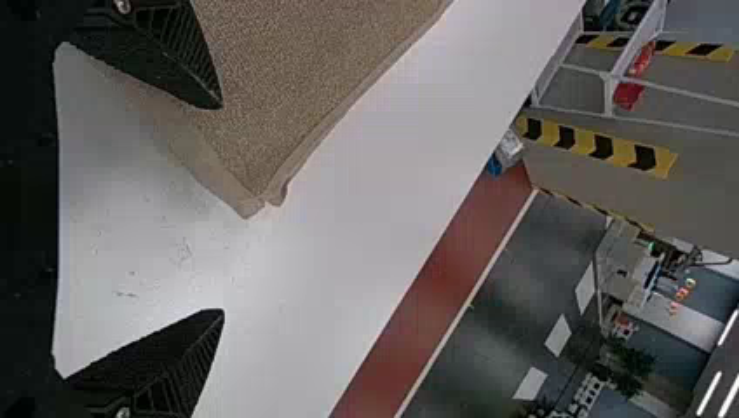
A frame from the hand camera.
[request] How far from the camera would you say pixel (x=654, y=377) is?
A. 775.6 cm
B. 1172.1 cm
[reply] B.
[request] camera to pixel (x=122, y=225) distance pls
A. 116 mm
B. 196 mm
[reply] B.
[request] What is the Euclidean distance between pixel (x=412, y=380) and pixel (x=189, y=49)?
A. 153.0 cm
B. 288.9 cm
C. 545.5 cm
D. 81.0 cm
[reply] B.
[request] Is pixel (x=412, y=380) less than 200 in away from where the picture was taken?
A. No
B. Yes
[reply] B.
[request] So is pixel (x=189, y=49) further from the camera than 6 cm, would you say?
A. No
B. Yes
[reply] B.
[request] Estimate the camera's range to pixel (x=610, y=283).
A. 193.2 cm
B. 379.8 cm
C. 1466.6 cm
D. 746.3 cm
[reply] D.
